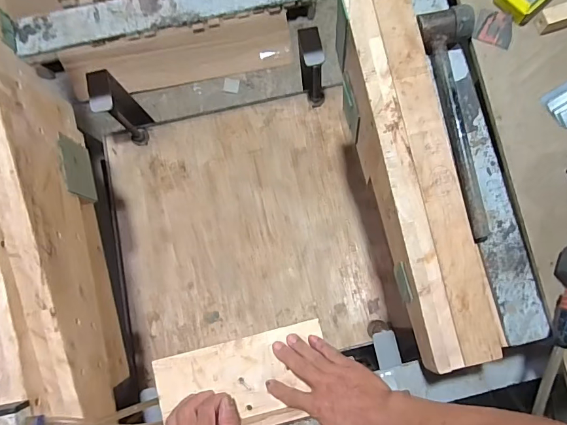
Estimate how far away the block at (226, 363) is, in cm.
57.9
